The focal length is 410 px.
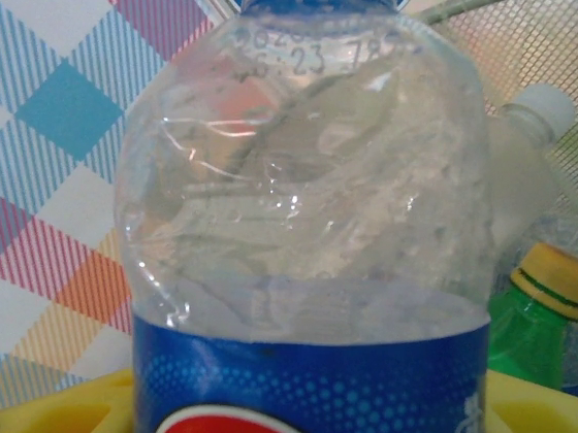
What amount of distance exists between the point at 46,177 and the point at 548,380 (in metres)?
0.544

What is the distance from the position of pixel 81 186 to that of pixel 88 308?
183 mm

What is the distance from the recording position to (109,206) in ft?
1.842

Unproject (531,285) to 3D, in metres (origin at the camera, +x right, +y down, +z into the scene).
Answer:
(0.103, 0.029, 0.171)

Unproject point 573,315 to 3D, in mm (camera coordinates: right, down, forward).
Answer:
(118, 41, 165)

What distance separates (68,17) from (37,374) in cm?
47.7

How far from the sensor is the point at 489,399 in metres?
0.069

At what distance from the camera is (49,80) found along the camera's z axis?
47.7 cm

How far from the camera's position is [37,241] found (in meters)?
0.517

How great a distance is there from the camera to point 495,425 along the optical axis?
0.203ft

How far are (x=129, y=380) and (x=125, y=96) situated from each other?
0.526 metres

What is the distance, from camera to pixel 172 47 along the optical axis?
0.552 metres

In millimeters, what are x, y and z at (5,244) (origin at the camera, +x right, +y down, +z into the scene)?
(-349, 35, 496)

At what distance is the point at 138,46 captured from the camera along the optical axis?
526 mm

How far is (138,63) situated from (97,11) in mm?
71

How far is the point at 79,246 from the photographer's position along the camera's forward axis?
55.2 cm

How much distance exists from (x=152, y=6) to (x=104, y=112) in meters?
0.149

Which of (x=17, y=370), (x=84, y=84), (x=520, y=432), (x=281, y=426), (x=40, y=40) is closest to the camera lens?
(x=281, y=426)

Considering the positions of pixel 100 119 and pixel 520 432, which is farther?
pixel 100 119

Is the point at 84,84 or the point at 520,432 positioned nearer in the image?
the point at 520,432

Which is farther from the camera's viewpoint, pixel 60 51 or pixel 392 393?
pixel 60 51

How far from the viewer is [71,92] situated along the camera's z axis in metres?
0.494

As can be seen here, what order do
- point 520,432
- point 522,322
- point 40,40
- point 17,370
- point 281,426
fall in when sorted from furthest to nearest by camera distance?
point 17,370
point 40,40
point 522,322
point 520,432
point 281,426
